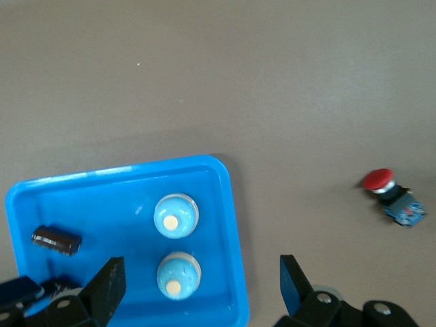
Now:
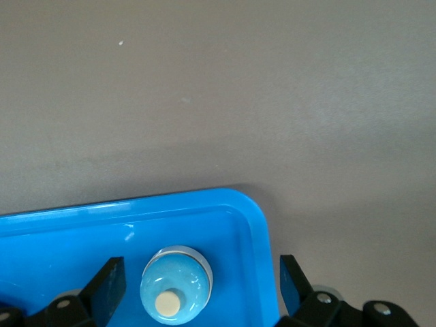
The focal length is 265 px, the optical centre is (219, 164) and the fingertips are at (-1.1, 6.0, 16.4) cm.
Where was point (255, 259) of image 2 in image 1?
[224, 203]
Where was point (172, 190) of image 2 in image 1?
[171, 158]
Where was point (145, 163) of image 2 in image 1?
[155, 141]
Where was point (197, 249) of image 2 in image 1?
[188, 195]
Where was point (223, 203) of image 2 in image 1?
[202, 163]
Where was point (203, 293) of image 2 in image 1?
[192, 221]
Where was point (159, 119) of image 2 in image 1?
[163, 113]
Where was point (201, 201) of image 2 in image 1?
[189, 163]
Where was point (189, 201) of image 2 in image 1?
[182, 163]
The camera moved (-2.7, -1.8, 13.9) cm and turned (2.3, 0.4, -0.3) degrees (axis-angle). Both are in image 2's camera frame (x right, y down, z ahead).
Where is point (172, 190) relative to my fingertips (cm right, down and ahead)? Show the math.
In image 1: (171, 158)
Lens distortion: small
With the camera's turn undone = (171, 158) rotated by (-2.3, -0.4, 0.3) degrees = (169, 168)
Shift in y = 168 - 190 = -22 px
Pixels from centre = 168 - 164 = 4 px
Depth = (focal length * move down - pixels from centre * move ahead) / shift = (265 * (-1.8) - 4 * 13.9) / (-22) = (-477 - 55.6) / (-22) = -532.6 / (-22) = 24.2 cm
Right of the camera = (x - centre x) * depth / focal length = (172 - 219) * 24.2 / 265 = -4.3 cm
Down from the camera = (y - centre y) * depth / focal length = (190 - 164) * 24.2 / 265 = 2.4 cm
Offset = (right, down, depth) - fingertips = (-4.3, 2.4, 24.2) - (-1.1, 6.0, 16.4) = (-3.2, -3.6, 7.8) cm
Between the fingers? no
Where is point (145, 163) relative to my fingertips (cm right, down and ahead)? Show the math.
In image 1: (155, 141)
Lens distortion: small
With the camera's turn undone = (155, 141) rotated by (-2.3, -0.4, 0.3) degrees = (153, 151)
Shift in y = 151 - 163 = -12 px
Pixels from centre = 151 - 164 = -13 px
Depth = (focal length * move down - pixels from centre * move ahead) / shift = (265 * (-1.8) - (-13) * 13.9) / (-12) = (-477 - (-180.7)) / (-12) = -296.3 / (-12) = 24.7 cm
Right of the camera = (x - centre x) * depth / focal length = (145 - 219) * 24.7 / 265 = -6.9 cm
Down from the camera = (y - centre y) * depth / focal length = (163 - 164) * 24.7 / 265 = -0.1 cm
Offset = (right, down, depth) - fingertips = (-6.9, -0.1, 24.7) - (-1.1, 6.0, 16.4) = (-5.8, -6.1, 8.3) cm
Between the fingers? no
